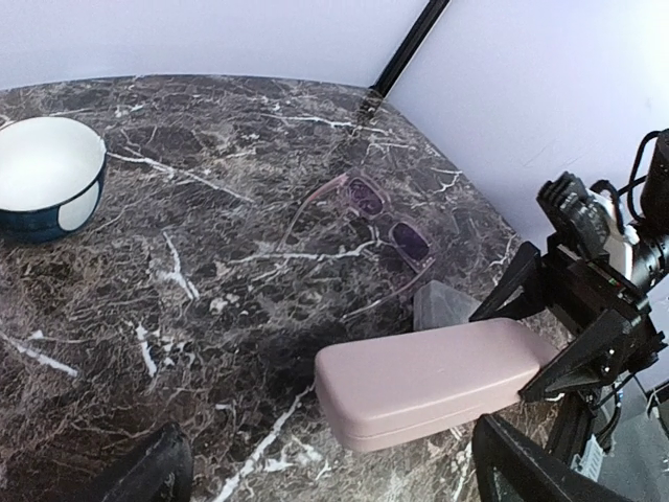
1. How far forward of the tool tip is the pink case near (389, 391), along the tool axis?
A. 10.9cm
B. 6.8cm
B. 6.8cm
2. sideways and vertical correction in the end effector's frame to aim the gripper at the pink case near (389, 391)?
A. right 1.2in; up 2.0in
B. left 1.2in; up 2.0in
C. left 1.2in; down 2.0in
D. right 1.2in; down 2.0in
D. right 1.2in; down 2.0in
